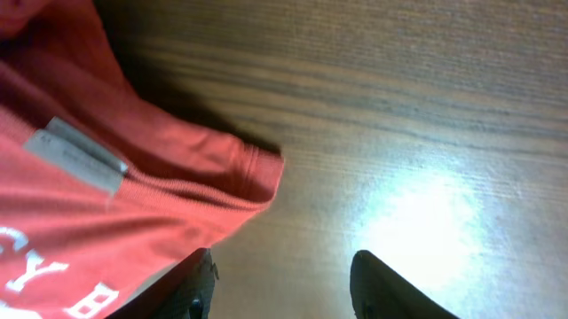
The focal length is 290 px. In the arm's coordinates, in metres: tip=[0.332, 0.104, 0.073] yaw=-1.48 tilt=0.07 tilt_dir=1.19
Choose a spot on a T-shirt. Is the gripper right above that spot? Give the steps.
T-shirt: pixel (133, 185)
Where the gripper would land: (290, 163)
Offset right in the image ≈ -0.078 m
Offset up in the image ≈ -0.001 m
Image right, in the arm's axes = (cos(yaw), sin(yaw)) = (cos(-1.48), sin(-1.48)) = (0.091, -0.996)
Image up, in the arm's axes = (-sin(yaw), cos(yaw)) = (0.996, 0.091)
Move = offset right × image right + offset up × image up = -0.078 × (0.091, -0.996) + (-0.001) × (0.996, 0.091) = (-0.008, 0.078) m
Target = tip + move = (0.332, 0.104) + (-0.008, 0.078) = (0.324, 0.182) m
Distance to move = √((-0.008)² + 0.078²) = 0.078 m
Lined up (within 0.02 m)? 0.078 ≥ 0.02, so no
